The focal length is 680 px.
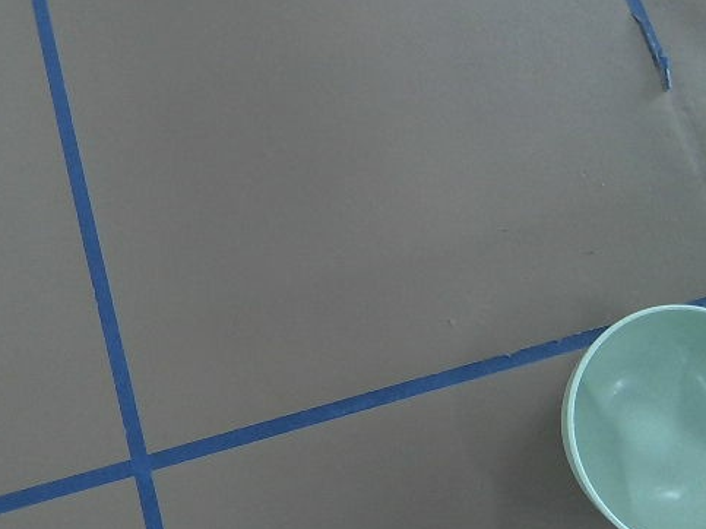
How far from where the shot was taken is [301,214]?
1.445 ft

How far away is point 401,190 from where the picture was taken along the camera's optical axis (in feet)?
1.474

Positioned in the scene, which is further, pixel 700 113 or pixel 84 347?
pixel 700 113

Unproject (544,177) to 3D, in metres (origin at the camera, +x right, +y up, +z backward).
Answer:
(0.126, 0.057, -0.459)

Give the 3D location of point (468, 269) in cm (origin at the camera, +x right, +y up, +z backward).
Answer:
(7.4, -0.3, -44.1)

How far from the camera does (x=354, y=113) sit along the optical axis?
459mm

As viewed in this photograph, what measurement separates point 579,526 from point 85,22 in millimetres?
455

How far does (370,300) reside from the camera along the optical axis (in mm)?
431

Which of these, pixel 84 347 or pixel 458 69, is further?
pixel 458 69

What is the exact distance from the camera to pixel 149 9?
0.465 meters

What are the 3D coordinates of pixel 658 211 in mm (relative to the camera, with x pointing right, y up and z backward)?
(200, 35, -460)

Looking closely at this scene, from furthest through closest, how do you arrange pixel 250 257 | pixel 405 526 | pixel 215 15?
pixel 215 15
pixel 250 257
pixel 405 526

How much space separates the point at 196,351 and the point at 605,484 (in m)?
0.258

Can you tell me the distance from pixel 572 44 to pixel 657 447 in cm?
27.2

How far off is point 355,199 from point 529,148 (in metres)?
0.122

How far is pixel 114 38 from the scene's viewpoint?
1.502ft

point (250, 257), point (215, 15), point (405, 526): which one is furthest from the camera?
point (215, 15)

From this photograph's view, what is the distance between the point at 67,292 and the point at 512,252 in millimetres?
284

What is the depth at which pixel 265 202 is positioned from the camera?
0.440 metres

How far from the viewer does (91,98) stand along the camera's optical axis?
447 mm

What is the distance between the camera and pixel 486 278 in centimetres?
44.0

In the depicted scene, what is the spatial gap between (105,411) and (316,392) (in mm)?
128
